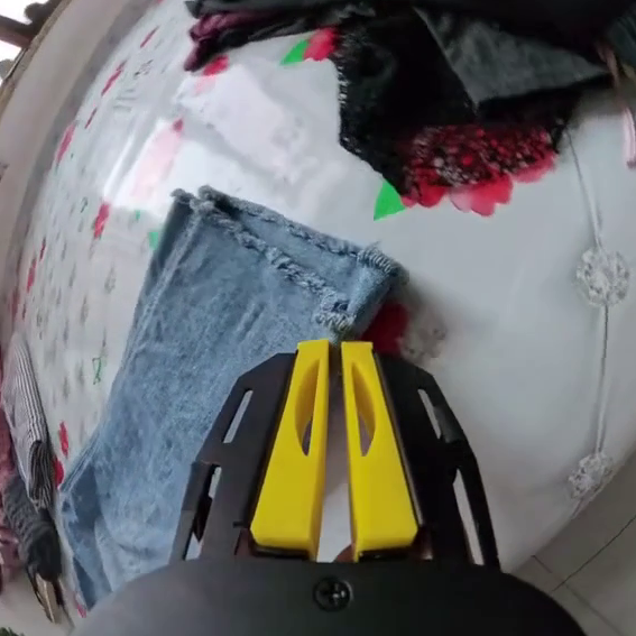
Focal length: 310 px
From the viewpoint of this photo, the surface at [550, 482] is 142 mm away.
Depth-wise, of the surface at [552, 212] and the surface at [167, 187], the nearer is the surface at [552, 212].
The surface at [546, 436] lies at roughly 149 mm from the camera.
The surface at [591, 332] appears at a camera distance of 144 mm.
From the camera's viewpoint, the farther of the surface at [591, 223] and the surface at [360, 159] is the surface at [360, 159].
